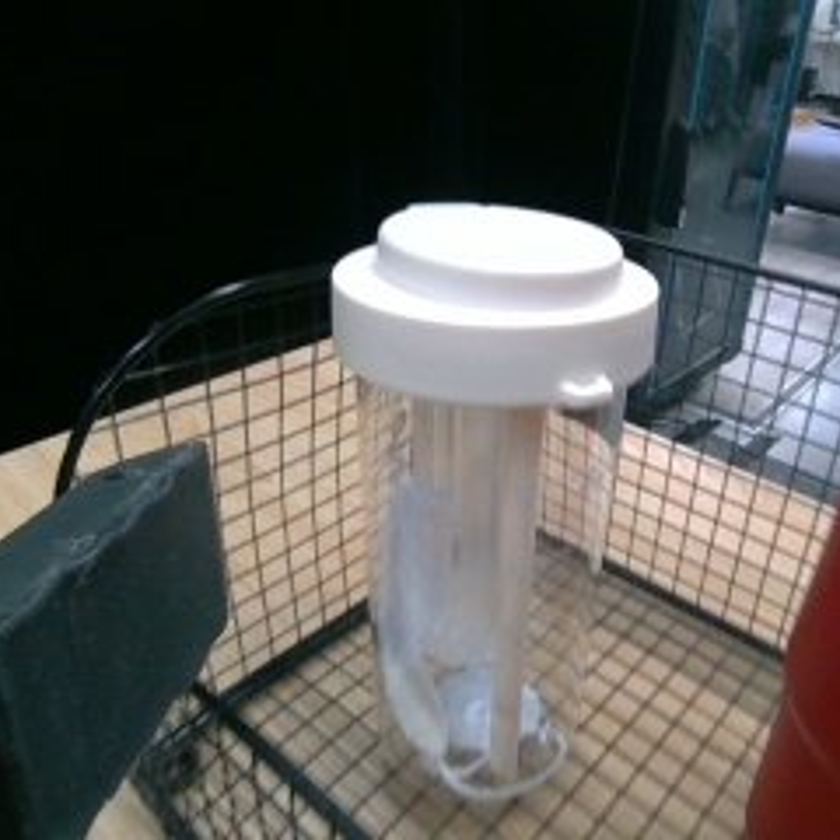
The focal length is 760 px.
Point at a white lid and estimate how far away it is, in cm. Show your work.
Position in the image: (491, 306)
Edge pixels: (333, 299), (655, 310)
Apparent span = sqrt((655 - 333)^2 + (310 - 299)^2) = 322 px
True span: about 7.7 cm
Depth = focal length * true span / apparent span = 760 * 7.7 / 322 = 18.2 cm
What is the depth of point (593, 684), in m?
0.301
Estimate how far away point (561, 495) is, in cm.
19.6
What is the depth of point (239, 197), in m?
1.171
